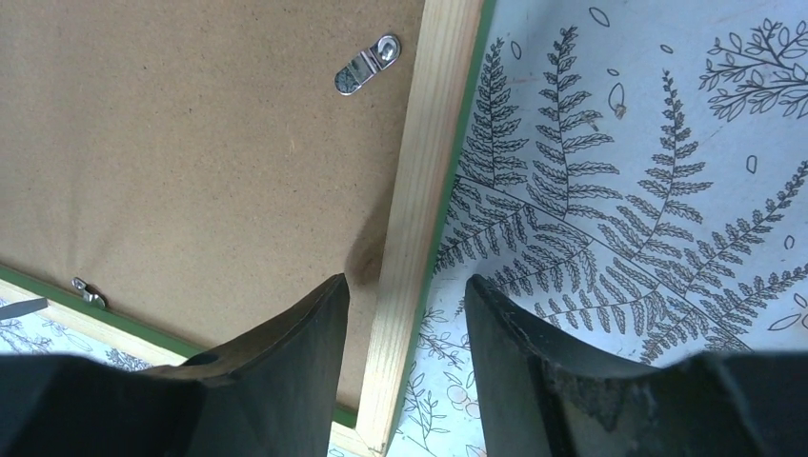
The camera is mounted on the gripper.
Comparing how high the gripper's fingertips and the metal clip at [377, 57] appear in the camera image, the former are lower.
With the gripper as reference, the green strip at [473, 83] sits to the right.
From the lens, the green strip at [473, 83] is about 124 mm away.
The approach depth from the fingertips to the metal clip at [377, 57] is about 45 mm.
